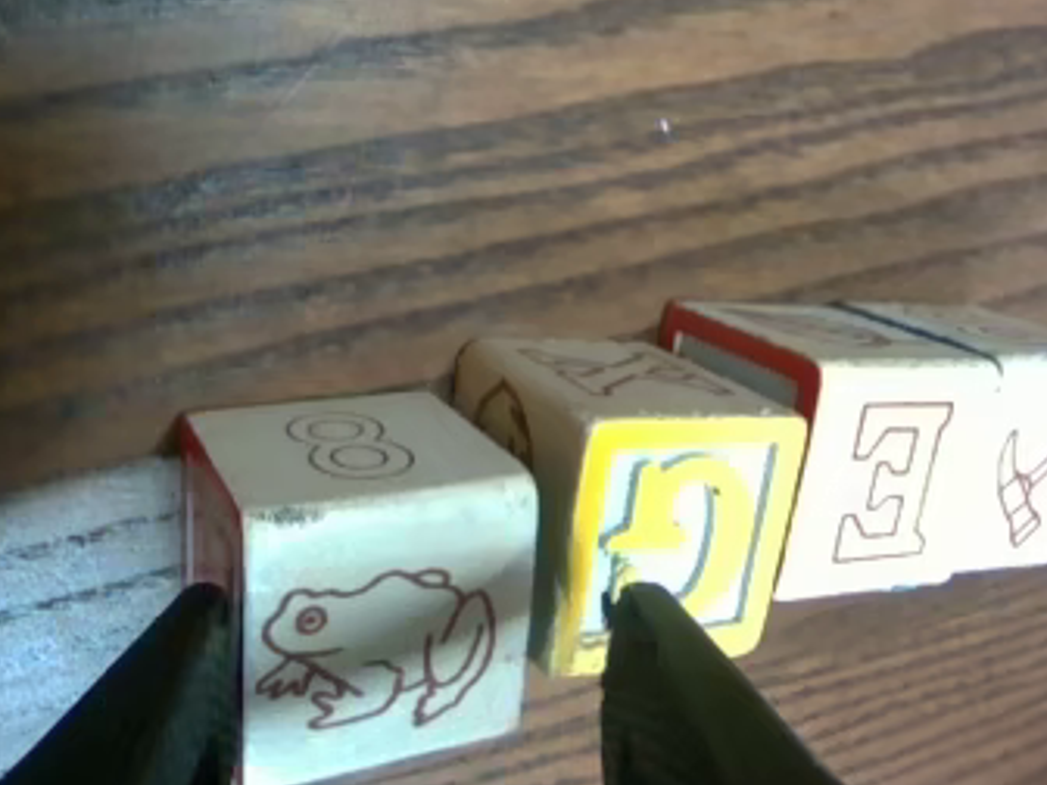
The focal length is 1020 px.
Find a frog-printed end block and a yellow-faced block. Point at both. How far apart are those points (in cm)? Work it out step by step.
Frog-printed end block: pixel (381, 503), depth ~ 9.4 cm
Yellow-faced block: pixel (659, 450), depth ~ 10.5 cm
Difference in the image plane ~ 2.9 cm
Depth difference = 10.5 - 9.4 = 1.1 cm
Straight-line distance = sqrt(difference in the image plane**2 + depth difference**2) = sqrt(2.9**2 + 1.1**2) = 3.1 cm
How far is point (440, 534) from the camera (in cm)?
9.7
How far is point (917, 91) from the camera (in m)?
0.147
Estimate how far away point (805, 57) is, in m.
0.138
